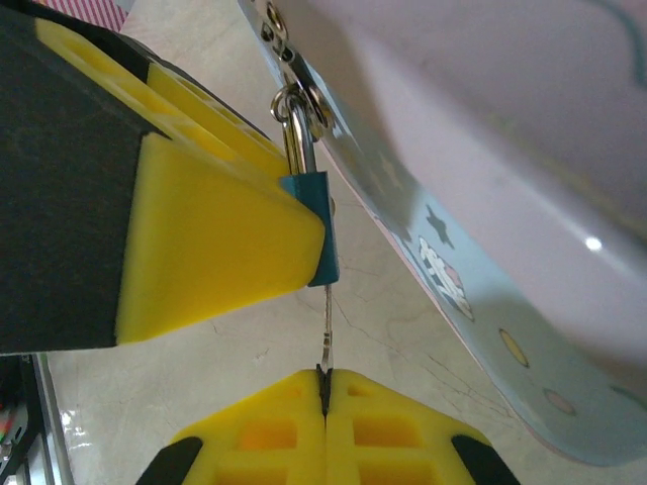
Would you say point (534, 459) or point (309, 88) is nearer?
point (309, 88)

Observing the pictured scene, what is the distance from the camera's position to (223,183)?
0.063 meters

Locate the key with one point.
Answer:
(328, 319)

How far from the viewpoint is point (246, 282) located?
0.244 feet

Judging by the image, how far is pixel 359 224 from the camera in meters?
0.180

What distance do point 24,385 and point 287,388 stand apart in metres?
0.374

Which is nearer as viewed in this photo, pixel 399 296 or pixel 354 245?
pixel 399 296

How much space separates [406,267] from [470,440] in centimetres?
9.8

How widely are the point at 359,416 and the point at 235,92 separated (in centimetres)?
26.6

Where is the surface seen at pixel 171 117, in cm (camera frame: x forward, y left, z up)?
(7.0, 2.6, 2.2)

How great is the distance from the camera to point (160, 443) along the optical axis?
22.0 centimetres

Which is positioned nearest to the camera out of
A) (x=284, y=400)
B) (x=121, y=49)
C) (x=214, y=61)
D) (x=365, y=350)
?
(x=284, y=400)

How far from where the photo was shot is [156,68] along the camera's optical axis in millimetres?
103

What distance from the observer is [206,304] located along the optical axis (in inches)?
2.79

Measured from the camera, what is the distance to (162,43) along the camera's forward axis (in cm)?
40.9

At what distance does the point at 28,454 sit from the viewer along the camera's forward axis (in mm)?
317

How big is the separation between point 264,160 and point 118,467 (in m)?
0.232

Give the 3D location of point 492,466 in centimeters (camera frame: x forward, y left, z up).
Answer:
(5.6, -2.5, -3.2)
